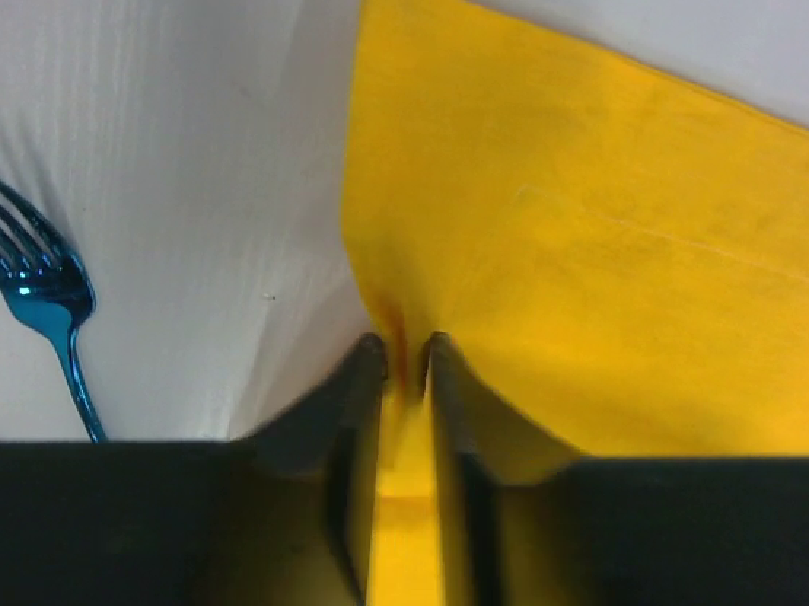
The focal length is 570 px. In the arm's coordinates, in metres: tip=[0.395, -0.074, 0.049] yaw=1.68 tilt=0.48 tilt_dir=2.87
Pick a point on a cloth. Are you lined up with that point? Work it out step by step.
Cloth: at (631, 245)
Where the gripper would land: (390, 307)
Error right in the image ≈ 0.070 m
Error up in the image ≈ 0.017 m
Image right, in the arm's axes = (cos(yaw), sin(yaw)) = (cos(1.68), sin(1.68)) = (-0.109, 0.994)
Image up, in the arm's axes = (-sin(yaw), cos(yaw)) = (-0.994, -0.109)
Move = error right · image right + error up · image up = 0.070 · (-0.109, 0.994) + 0.017 · (-0.994, -0.109) = (-0.025, 0.068) m
Goal = tip + move = (0.395, -0.074) + (-0.025, 0.068) = (0.370, -0.006) m
Length of the move = √((-0.025)² + 0.068²) = 0.072 m
Lined up (within 0.02 m)? 0.072 ≥ 0.02, so no
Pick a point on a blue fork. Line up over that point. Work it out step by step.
Blue fork: at (41, 277)
Where the gripper would land: (390, 307)
Error right in the image ≈ -0.098 m
Error up in the image ≈ 0.014 m
Image right, in the arm's axes = (cos(yaw), sin(yaw)) = (cos(1.68), sin(1.68)) = (-0.109, 0.994)
Image up, in the arm's axes = (-sin(yaw), cos(yaw)) = (-0.994, -0.109)
Move = error right · image right + error up · image up = -0.098 · (-0.109, 0.994) + 0.014 · (-0.994, -0.109) = (-0.003, -0.099) m
Goal = tip + move = (0.395, -0.074) + (-0.003, -0.099) = (0.392, -0.173) m
Length of the move = √((-0.003)² + (-0.099)²) = 0.099 m
Lined up before the move (within 0.02 m)? 0.099 ≥ 0.02, so no
